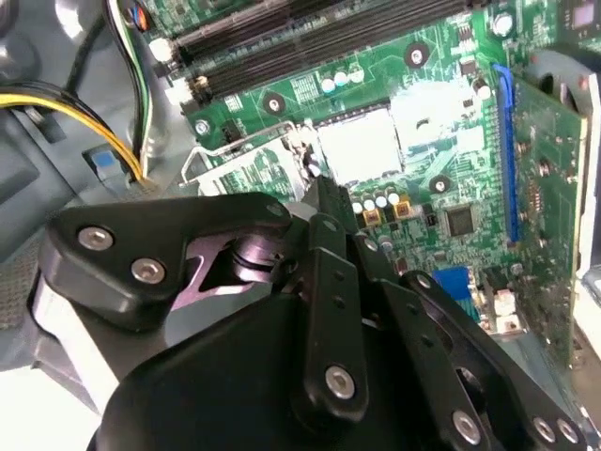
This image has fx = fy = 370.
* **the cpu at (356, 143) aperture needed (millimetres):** 39
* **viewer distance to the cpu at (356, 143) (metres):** 0.202
